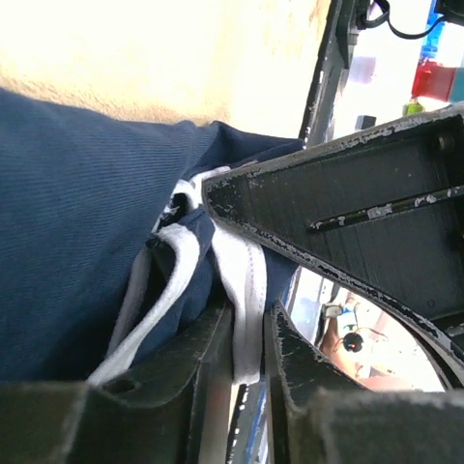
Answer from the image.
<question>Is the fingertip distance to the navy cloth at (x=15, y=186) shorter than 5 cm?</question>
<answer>Nope</answer>
